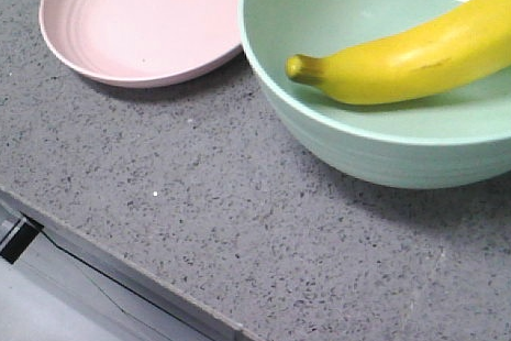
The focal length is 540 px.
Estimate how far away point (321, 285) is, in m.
0.31
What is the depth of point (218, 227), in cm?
33.8
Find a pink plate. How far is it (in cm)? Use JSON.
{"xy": [124, 41], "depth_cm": 42.5}
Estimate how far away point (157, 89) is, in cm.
40.0
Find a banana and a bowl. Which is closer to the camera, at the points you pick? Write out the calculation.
Banana: at (485, 34), depth ≈ 28.4 cm
Bowl: at (439, 147), depth ≈ 22.5 cm
Comparison: 22.5 < 28.4
Answer: bowl
